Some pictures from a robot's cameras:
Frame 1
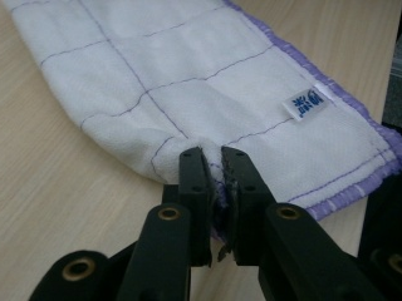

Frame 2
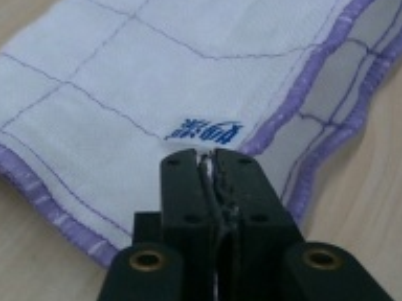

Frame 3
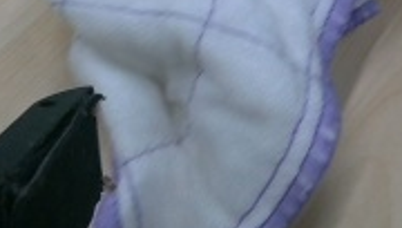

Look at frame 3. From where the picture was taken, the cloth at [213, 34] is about 5.1 inches away.
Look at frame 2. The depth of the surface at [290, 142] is 5.8 inches.
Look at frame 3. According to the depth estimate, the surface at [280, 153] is 4.7 inches from the camera.
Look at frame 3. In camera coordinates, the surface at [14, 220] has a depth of 2.6 inches.
